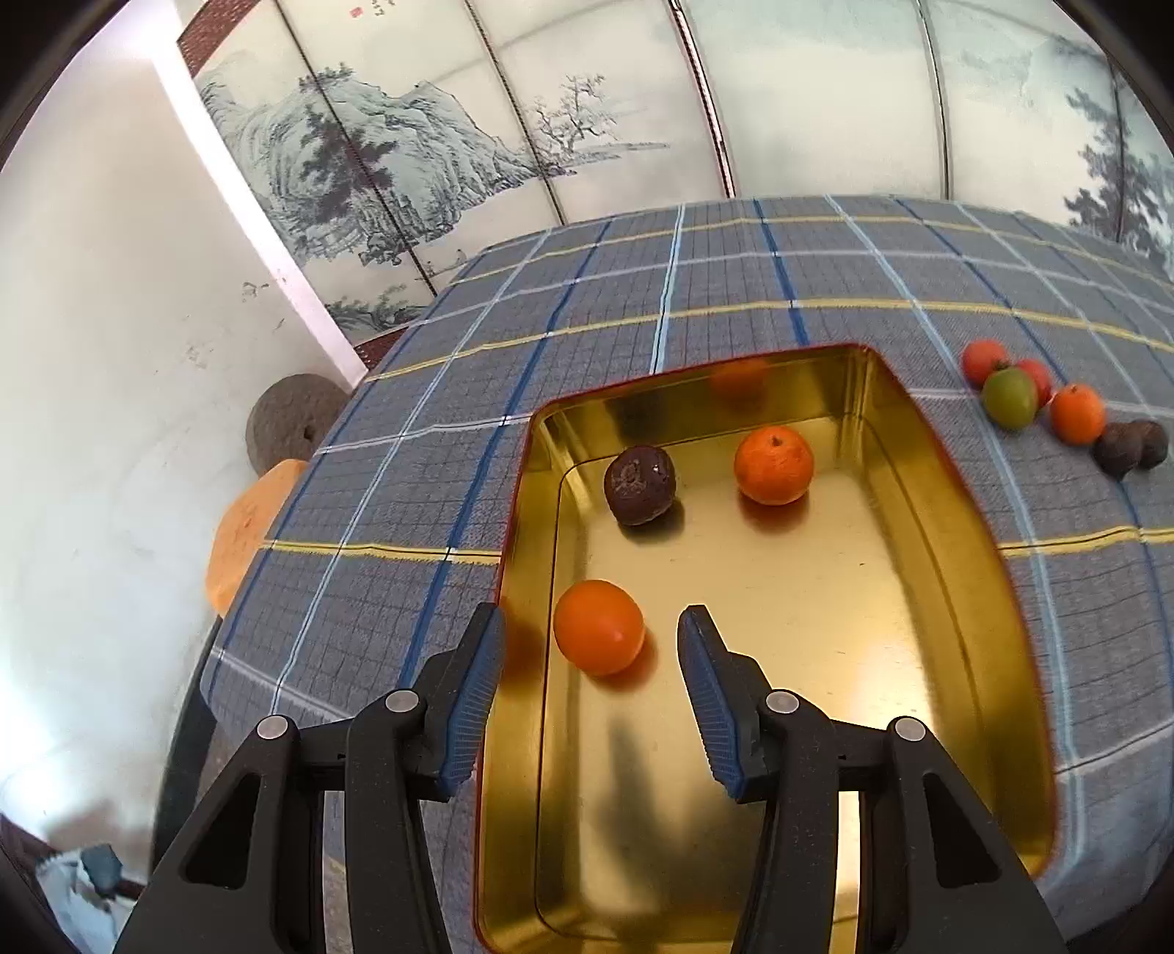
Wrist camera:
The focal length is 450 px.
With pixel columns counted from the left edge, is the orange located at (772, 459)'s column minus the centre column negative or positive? Positive.
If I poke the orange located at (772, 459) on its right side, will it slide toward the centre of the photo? Yes.
